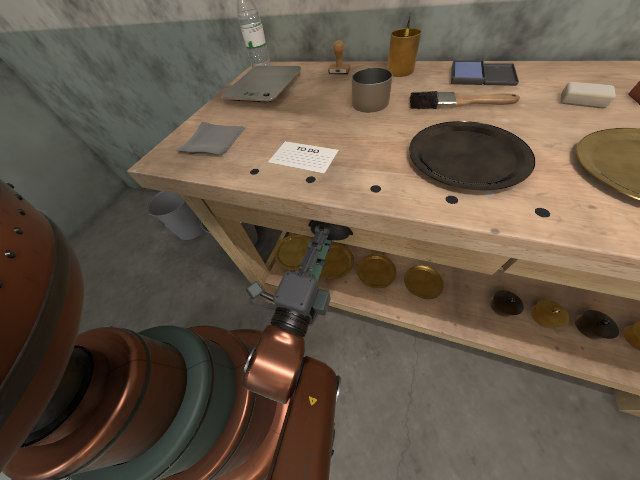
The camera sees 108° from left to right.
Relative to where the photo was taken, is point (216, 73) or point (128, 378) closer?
point (128, 378)

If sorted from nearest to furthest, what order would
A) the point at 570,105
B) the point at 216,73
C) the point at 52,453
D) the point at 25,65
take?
1. the point at 52,453
2. the point at 570,105
3. the point at 216,73
4. the point at 25,65

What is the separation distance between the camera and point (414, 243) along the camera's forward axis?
1.540 ft

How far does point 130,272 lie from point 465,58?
6.255 ft

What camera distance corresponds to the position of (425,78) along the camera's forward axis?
0.624m

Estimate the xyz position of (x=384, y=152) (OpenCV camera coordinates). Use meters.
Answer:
(0.126, -0.171, 0.460)

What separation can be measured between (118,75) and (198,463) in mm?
1539

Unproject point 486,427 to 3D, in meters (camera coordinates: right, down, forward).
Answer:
(0.615, 0.692, 0.866)

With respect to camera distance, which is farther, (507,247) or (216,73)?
(216,73)

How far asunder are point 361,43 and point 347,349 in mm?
1149

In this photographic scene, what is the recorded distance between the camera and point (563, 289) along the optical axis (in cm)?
88.4

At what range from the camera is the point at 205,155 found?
1.711 feet

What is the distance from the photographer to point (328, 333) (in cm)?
111.8

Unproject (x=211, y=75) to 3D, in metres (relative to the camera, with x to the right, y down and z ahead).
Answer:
(-0.436, -0.661, 0.943)

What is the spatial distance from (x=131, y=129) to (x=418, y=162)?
1672 millimetres

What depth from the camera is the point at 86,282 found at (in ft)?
4.736

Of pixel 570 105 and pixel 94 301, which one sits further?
pixel 94 301

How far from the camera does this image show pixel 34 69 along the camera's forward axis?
1.234 m

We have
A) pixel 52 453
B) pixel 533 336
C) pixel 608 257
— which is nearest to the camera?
pixel 608 257

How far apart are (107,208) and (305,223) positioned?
6.875 ft

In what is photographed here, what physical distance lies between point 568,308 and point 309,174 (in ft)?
3.490

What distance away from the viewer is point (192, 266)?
1.428 metres

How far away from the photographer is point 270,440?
75.4 cm
